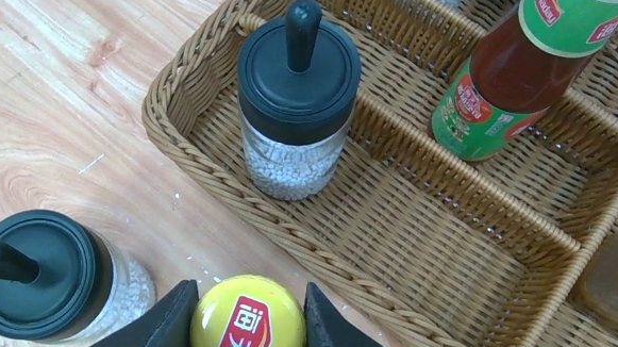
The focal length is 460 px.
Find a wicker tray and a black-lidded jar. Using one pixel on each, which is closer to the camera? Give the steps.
Wicker tray: at (451, 243), depth ≈ 31.7 cm
Black-lidded jar: at (60, 290), depth ≈ 20.9 cm
Compare the depths: 20.9 < 31.7
Closer to the camera: black-lidded jar
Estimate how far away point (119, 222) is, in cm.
33.1
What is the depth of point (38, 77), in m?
0.363
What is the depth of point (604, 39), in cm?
20.1
